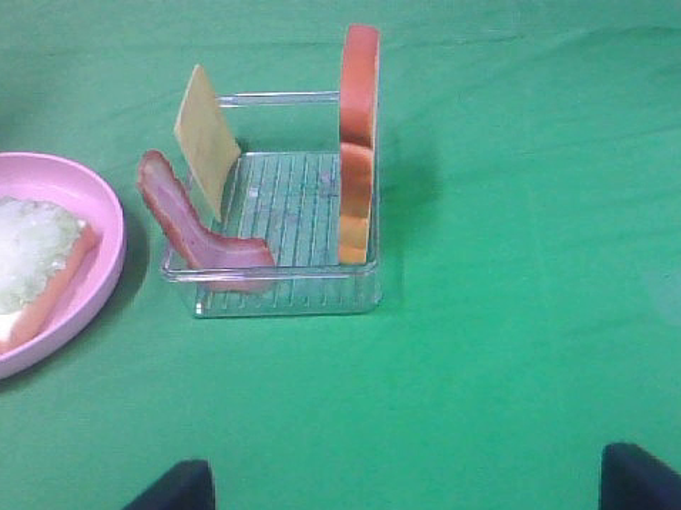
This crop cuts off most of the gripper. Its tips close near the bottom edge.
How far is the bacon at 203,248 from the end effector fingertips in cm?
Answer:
39.2 centimetres
